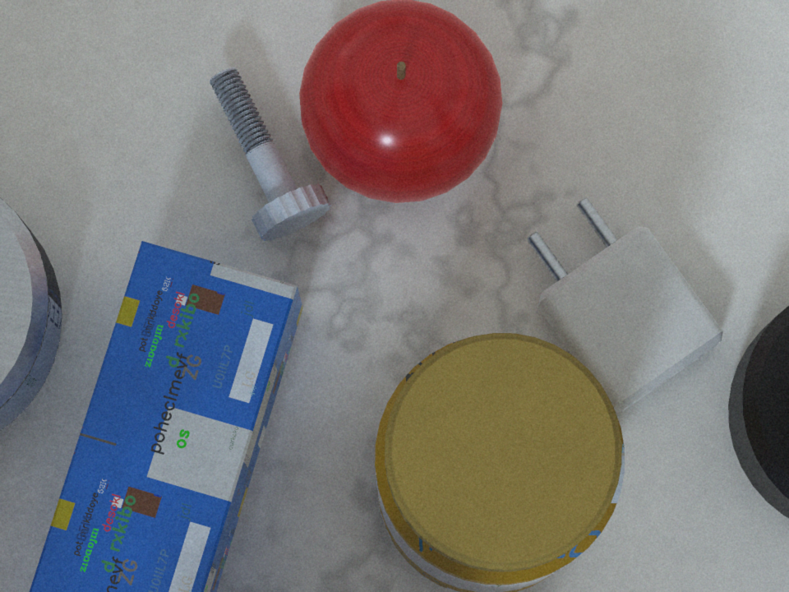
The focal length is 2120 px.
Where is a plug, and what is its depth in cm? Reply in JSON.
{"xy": [625, 312], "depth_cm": 64.5}
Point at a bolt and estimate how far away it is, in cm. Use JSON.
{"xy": [267, 164], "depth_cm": 65.2}
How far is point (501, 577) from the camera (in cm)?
55.3
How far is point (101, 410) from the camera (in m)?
0.616
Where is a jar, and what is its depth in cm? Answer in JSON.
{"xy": [497, 463], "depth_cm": 53.9}
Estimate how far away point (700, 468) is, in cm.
65.3
